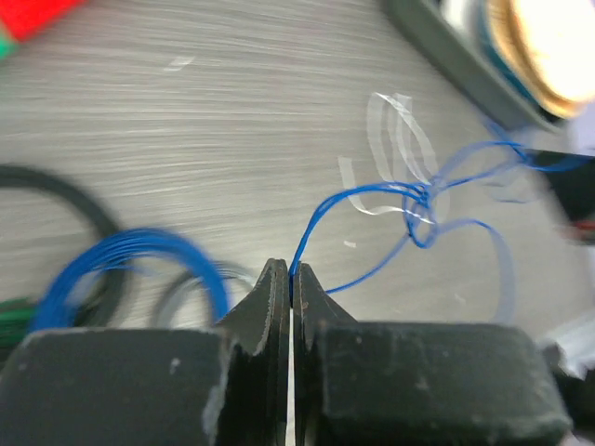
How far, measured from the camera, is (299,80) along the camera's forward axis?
0.382 m

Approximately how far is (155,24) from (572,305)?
712 millimetres

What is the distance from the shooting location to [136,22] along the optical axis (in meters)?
0.308

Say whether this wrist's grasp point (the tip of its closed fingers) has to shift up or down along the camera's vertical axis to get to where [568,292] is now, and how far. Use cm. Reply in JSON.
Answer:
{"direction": "down", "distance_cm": 9.3}

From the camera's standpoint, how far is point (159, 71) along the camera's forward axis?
31.4 centimetres

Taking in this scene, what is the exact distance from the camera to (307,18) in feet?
1.293

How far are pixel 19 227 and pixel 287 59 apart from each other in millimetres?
283

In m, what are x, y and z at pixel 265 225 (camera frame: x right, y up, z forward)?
(-0.031, 0.000, 0.348)

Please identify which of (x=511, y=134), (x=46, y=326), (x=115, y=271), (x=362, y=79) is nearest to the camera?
(x=46, y=326)

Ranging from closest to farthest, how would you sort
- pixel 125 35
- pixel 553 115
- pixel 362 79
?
pixel 125 35 < pixel 362 79 < pixel 553 115

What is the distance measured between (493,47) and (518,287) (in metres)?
0.332

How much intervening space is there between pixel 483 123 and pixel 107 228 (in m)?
0.507

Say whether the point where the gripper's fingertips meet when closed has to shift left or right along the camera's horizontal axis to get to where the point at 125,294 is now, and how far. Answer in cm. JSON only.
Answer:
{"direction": "left", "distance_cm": 13.1}

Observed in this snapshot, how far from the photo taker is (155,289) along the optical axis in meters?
0.294

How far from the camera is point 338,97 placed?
40.5 cm

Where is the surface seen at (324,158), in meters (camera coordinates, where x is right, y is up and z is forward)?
(0.028, 0.071, 0.388)

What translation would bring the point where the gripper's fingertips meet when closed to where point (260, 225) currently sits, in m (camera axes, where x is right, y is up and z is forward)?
(-0.032, 0.018, 0.197)

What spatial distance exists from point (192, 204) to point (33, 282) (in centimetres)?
12.8

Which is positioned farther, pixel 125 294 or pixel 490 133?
pixel 490 133

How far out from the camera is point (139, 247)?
0.271 metres

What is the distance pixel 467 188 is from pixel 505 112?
0.117 m

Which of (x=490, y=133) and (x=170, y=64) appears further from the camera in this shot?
(x=490, y=133)

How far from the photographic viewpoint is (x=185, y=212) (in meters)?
0.314

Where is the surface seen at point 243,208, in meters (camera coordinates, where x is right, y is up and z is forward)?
(-0.051, 0.015, 0.339)

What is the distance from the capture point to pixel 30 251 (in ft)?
0.849

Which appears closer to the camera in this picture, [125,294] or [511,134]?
[125,294]

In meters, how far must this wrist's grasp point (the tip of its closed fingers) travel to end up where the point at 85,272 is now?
0.183
